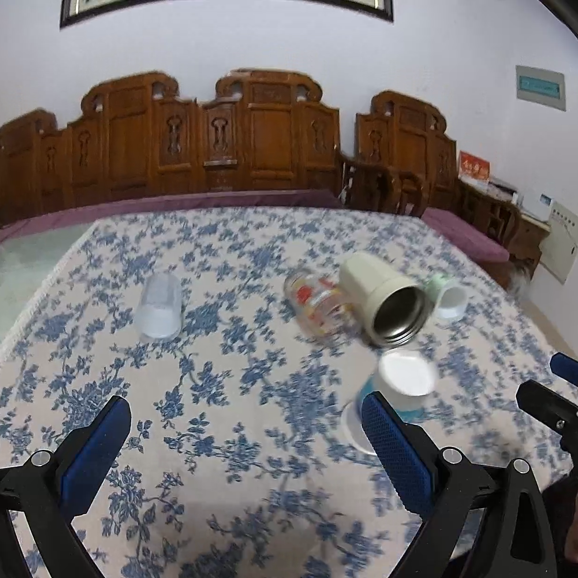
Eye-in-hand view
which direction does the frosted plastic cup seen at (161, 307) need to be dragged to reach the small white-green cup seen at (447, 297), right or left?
right
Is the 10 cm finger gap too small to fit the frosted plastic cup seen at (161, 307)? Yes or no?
No.
